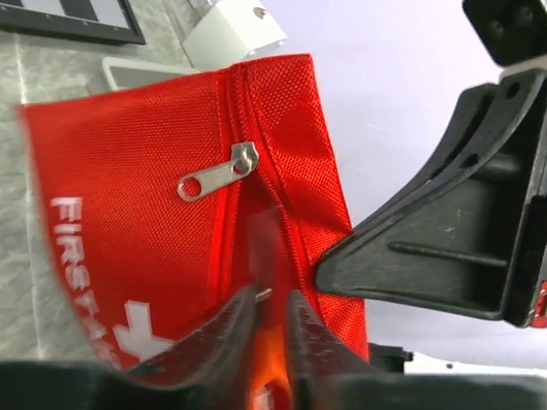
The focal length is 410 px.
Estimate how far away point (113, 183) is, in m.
0.145
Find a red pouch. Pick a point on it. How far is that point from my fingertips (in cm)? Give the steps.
Where the fingertips would meet: at (270, 296), depth ~ 14.9 cm
Red pouch: at (149, 260), depth ~ 14.4 cm
Forward = object depth - fingertip depth = 14.4 - 14.9 = -0.5 cm
Right of the fingertips ~ -4.3 cm
Down from the fingertips ~ -1.3 cm
Straight-line distance = sqrt(forward**2 + right**2 + down**2) = sqrt((-0.5)**2 + (-4.3)**2 + (-1.3)**2) = 4.5 cm
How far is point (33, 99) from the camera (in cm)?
31.6
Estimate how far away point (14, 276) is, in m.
0.272
